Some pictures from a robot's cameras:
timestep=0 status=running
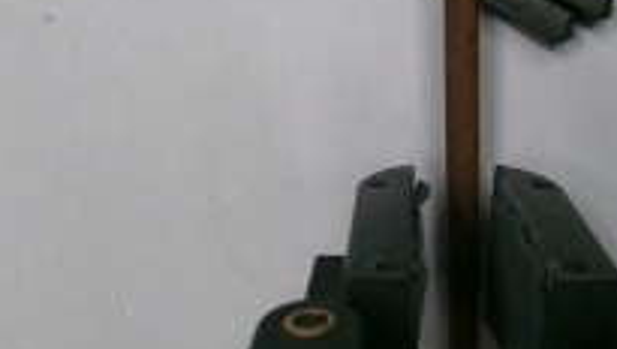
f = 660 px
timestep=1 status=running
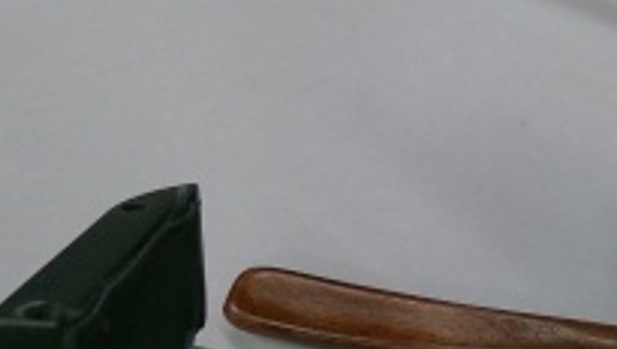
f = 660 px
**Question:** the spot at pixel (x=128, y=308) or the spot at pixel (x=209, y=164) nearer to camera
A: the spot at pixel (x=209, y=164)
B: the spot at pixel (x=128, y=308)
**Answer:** B: the spot at pixel (x=128, y=308)

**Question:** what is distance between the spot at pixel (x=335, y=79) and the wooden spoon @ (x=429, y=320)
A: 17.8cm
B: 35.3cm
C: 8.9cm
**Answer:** C: 8.9cm

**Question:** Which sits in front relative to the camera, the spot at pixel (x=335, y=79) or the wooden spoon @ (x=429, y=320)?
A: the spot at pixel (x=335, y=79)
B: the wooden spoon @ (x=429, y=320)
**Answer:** B: the wooden spoon @ (x=429, y=320)

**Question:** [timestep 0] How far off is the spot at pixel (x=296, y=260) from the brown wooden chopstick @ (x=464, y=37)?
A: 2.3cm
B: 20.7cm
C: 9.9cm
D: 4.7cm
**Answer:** D: 4.7cm

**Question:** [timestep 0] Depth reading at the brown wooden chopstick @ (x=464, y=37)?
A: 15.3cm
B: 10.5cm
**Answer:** B: 10.5cm

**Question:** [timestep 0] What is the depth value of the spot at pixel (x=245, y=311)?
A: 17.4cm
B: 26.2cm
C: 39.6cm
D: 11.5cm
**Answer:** D: 11.5cm

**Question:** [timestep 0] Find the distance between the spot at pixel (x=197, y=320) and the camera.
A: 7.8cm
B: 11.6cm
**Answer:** B: 11.6cm

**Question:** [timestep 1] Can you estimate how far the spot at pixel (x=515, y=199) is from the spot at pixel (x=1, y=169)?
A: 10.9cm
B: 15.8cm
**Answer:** B: 15.8cm

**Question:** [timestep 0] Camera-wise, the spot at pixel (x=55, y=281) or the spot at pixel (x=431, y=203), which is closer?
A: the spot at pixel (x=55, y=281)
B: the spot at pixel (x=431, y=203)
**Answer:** B: the spot at pixel (x=431, y=203)

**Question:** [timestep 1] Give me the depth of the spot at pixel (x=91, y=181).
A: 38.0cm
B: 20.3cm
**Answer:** B: 20.3cm

